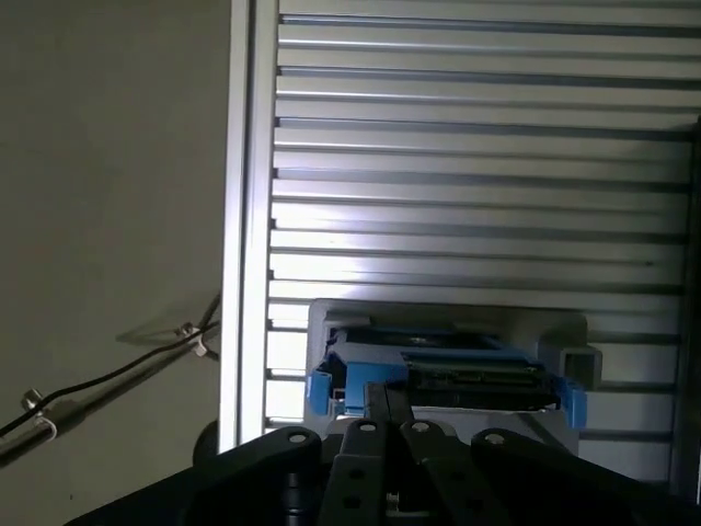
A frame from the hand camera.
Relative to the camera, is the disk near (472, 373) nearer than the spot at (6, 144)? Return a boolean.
true

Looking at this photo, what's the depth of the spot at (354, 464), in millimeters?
The spot at (354, 464) sits about 89 mm away.

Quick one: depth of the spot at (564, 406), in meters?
About 0.182 m from the camera.

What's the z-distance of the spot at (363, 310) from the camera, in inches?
The depth is 13.3 in.

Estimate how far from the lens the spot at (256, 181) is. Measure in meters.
0.339 m.

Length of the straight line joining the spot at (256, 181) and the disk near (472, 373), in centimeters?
approx 22.8 cm

